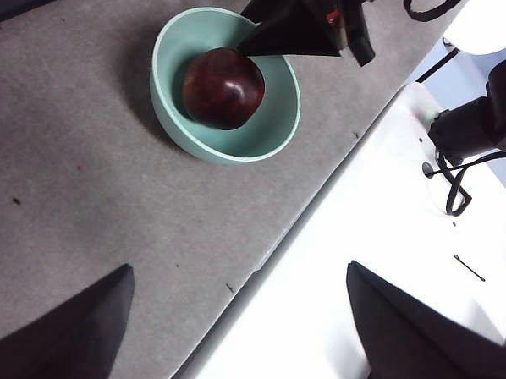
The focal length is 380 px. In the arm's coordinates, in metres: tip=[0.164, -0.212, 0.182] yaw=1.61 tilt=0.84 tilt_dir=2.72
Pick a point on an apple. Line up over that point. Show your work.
Apple: pixel (222, 85)
Spot straight below the gripper: (136, 304)
Gap right in the image ≈ 0.035 m
Gap up in the image ≈ 0.146 m
Image right, in the arm's axes = (cos(yaw), sin(yaw)) = (cos(1.61), sin(1.61)) = (-0.039, 0.999)
Image up, in the arm's axes = (-sin(yaw), cos(yaw)) = (-0.999, -0.039)
Move = gap right · image right + gap up · image up = 0.035 · (-0.039, 0.999) + 0.146 · (-0.999, -0.039) = (-0.147, 0.029) m
Target = tip + move = (0.164, -0.212) + (-0.147, 0.029) = (0.017, -0.183) m
Length of the move = √((-0.147)² + 0.029²) = 0.150 m
Lined up before moving (within 0.02 m)? 0.150 ≥ 0.02, so no
